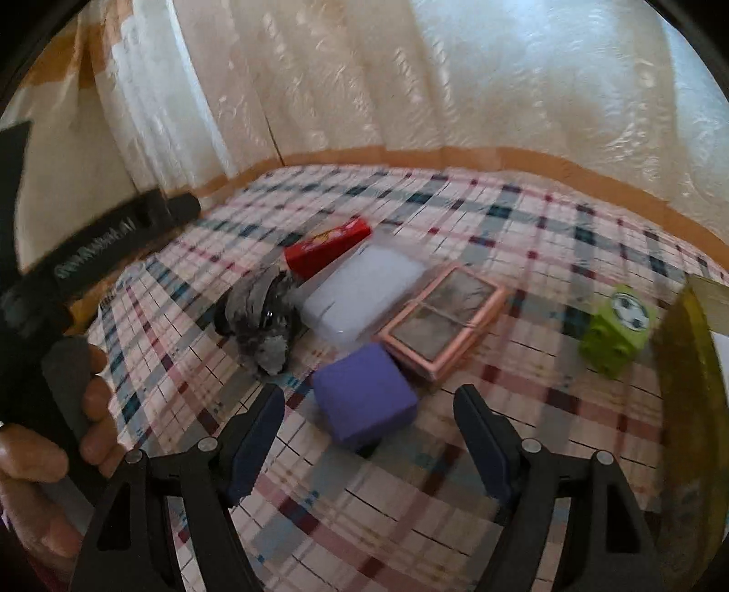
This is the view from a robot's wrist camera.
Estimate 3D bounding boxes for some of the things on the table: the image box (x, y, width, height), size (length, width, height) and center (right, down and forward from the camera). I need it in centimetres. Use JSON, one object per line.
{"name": "purple cube", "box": [313, 343, 105, 106], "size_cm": [3.9, 3.8, 2.2], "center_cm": [0.1, 4.8, 12.2]}

